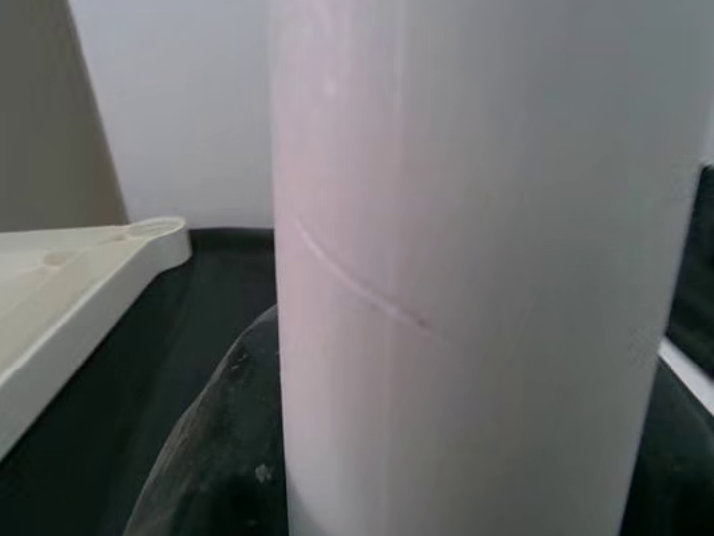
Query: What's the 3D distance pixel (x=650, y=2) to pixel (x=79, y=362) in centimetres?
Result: 38.9
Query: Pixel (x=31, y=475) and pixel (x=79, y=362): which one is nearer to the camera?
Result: pixel (x=31, y=475)
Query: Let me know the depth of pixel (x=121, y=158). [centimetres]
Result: 60.3
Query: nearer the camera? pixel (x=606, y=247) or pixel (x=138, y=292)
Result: pixel (x=606, y=247)
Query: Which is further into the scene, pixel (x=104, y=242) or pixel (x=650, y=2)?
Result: pixel (x=104, y=242)
